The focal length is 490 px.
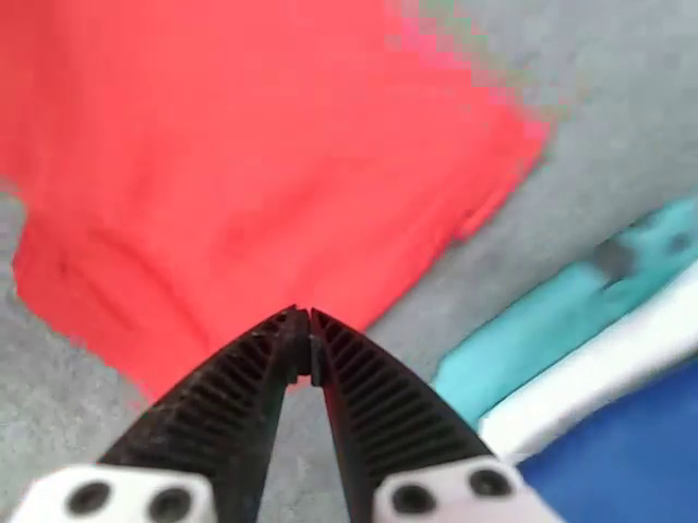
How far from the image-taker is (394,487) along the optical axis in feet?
0.246

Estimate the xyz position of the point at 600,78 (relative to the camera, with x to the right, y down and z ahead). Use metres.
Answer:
(0.102, -0.070, 0.197)

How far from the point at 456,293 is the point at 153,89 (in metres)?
0.153

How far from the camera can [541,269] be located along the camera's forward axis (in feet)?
0.733

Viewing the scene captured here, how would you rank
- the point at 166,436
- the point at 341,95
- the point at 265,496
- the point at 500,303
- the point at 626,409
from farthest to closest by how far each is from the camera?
the point at 265,496
the point at 500,303
the point at 341,95
the point at 626,409
the point at 166,436

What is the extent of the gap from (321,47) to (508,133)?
0.271 ft

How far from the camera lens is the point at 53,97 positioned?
0.634ft

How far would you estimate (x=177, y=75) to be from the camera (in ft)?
0.629

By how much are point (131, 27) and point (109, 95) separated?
0.027 m

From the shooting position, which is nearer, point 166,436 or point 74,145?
point 166,436

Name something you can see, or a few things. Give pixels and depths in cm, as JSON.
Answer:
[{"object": "blue shirt", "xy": [644, 467], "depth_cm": 16.4}, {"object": "teal shirt", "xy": [545, 327], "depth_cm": 21.5}, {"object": "red shirt", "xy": [219, 163], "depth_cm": 20.3}]

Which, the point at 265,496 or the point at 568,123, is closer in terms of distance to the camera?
the point at 568,123

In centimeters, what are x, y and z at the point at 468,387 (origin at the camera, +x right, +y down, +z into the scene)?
(5.7, 6.0, 22.5)

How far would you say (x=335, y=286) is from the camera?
223 millimetres

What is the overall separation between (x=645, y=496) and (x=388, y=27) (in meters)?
0.188

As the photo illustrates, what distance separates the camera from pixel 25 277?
218 millimetres

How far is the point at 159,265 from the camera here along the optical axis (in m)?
0.218

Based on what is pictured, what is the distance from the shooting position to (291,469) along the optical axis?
0.849 ft
